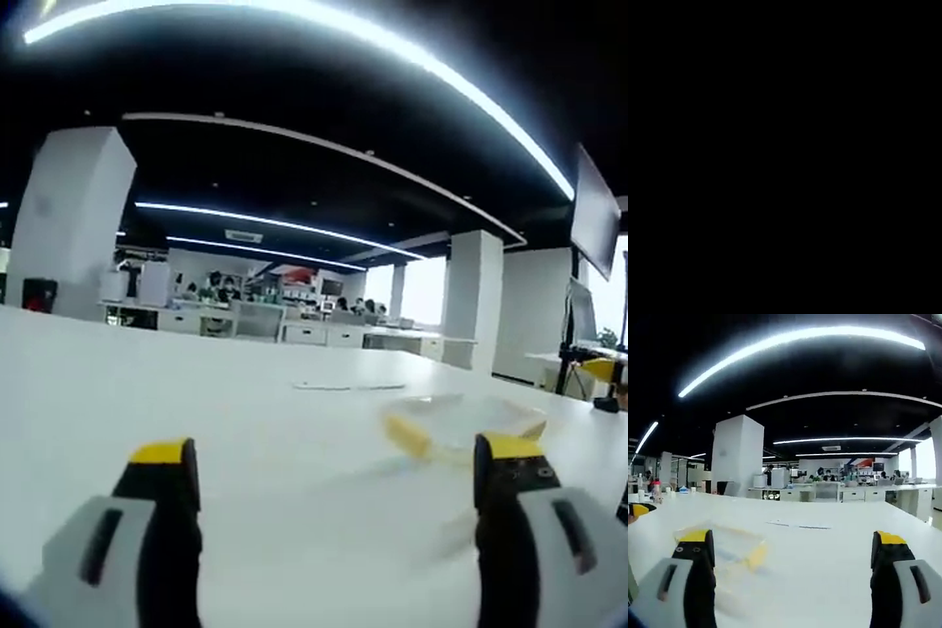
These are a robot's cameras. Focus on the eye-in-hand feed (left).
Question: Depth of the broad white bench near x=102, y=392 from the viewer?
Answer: Roughly 33.5 cm from the viewpoint.

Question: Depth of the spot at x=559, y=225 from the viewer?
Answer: Roughly 313.1 cm from the viewpoint.

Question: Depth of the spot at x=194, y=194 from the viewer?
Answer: Roughly 406.4 cm from the viewpoint.

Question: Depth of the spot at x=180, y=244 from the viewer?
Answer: Roughly 551.4 cm from the viewpoint.

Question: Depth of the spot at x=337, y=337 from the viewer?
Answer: Roughly 275.9 cm from the viewpoint.

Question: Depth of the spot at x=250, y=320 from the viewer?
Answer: Roughly 234.6 cm from the viewpoint.

